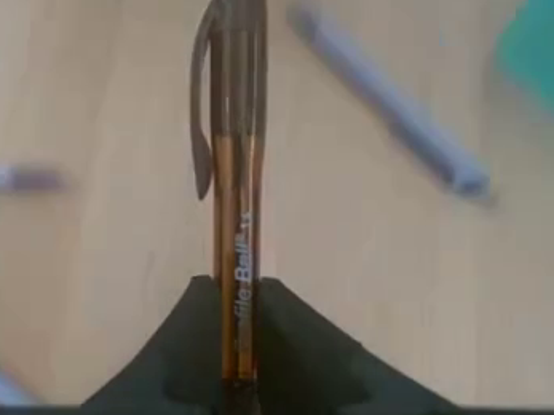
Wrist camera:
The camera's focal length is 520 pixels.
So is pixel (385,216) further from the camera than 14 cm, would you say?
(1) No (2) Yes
(2) Yes

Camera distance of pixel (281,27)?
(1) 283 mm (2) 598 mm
(1) 283 mm

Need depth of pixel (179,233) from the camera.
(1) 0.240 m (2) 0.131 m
(1) 0.240 m

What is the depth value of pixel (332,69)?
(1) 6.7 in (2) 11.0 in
(2) 11.0 in

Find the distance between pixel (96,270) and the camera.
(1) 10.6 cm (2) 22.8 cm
(2) 22.8 cm

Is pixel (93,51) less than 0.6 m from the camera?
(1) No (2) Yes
(2) Yes

